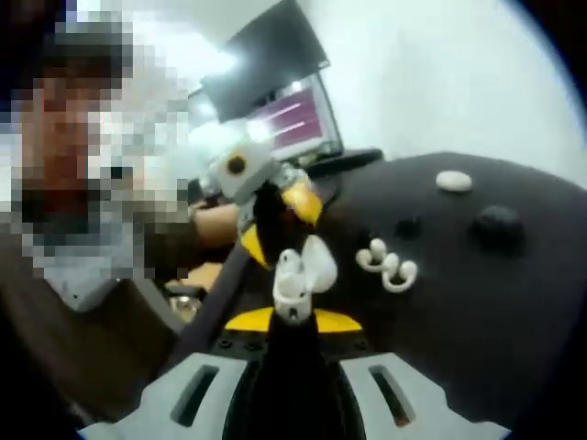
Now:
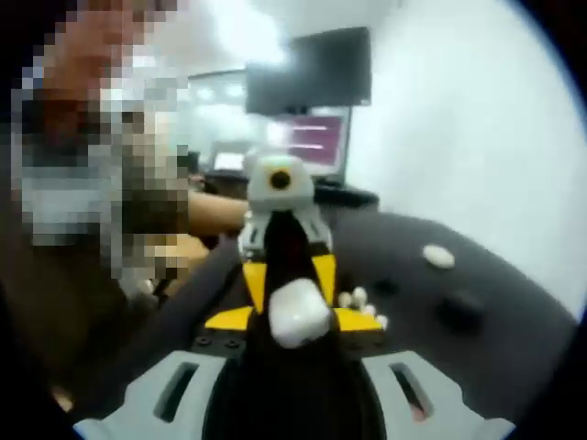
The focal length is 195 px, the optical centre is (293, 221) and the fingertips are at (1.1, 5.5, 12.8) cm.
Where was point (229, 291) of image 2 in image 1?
[248, 286]
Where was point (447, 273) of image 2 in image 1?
[468, 195]
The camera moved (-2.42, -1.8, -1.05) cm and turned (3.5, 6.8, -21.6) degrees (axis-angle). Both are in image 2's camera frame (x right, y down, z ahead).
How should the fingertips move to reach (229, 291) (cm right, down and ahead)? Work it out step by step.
Same point in image 1: (248, 286)
Lens distortion: small
Corrected for the turn = (248, 286) rotated by (-3.5, -6.8, 21.6) degrees = (197, 275)
Shift in x = 197 - 229 = -32 px
Pixels from centre = 197 - 293 = -96 px
Depth = (focal length * move right - pixels from centre * move ahead) / shift = (195 * (-2.42) - (-96) * (-1.05)) / (-32) = (-471.9 - 100.8) / (-32) = -572.7 / (-32) = 17.9 cm
Right of the camera ≈ -6.4 cm
Down from the camera ≈ 7.0 cm
Offset = (right, down, depth) - fingertips = (-6.4, 7.0, 17.9) - (1.1, 5.5, 12.8) = (-7.5, 1.5, 5.1) cm
Would closing now pinch that exact spot? no
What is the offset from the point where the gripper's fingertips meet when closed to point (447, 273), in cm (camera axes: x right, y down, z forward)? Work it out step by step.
Same point in image 1: (468, 195)
Lens distortion: too large to triangulate
Estimated depth ≈ 23.0 cm
Right of the camera ≈ 24.4 cm
Down from the camera ≈ 8.4 cm
Offset = (right, down, depth) - fingertips = (24.4, 8.4, 23.0) - (1.1, 5.5, 12.8) = (23.3, 2.9, 10.2) cm
Would closing now pinch that exact spot? no
